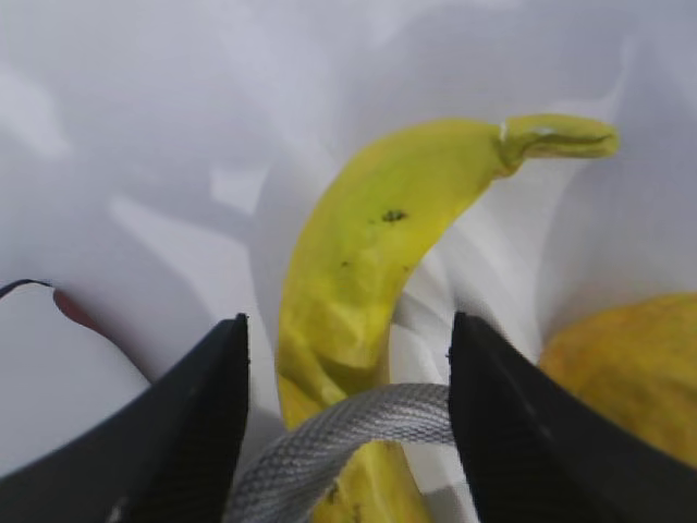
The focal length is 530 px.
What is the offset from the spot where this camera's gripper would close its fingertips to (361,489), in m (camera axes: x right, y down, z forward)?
(0.003, 0.031, 0.002)

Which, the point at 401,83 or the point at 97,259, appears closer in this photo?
the point at 401,83

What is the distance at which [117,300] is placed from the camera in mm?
202

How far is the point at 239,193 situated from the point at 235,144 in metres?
0.016

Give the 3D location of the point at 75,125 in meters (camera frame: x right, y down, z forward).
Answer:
(-0.097, -0.041, 0.189)

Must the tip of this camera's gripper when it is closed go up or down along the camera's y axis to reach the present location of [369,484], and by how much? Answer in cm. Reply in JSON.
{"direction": "down", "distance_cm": 3.0}

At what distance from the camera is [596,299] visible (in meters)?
0.161

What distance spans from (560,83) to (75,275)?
180 mm

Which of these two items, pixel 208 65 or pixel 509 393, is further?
pixel 208 65

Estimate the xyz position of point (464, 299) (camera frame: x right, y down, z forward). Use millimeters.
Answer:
(36, 18, 170)

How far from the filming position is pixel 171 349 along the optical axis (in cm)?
20.2

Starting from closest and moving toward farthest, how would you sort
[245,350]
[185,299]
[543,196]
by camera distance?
[245,350]
[543,196]
[185,299]

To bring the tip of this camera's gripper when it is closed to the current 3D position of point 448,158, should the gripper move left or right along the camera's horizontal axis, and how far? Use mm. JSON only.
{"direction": "right", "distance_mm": 23}

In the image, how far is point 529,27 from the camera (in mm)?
147

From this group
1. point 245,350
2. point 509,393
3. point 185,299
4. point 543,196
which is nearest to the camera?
point 509,393

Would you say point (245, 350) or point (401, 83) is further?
point (401, 83)

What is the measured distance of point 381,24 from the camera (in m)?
0.156

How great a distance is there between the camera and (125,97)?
7.15 inches

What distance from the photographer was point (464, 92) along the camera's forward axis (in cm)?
15.5

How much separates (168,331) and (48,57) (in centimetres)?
10.4

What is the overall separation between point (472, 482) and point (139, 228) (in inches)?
5.60

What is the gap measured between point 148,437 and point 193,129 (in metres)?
0.125

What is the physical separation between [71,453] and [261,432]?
0.451ft

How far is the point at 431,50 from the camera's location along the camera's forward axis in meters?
0.155

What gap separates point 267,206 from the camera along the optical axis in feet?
0.587

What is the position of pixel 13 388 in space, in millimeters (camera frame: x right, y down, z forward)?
(-98, 43, 157)

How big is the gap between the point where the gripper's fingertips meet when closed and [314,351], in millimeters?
7
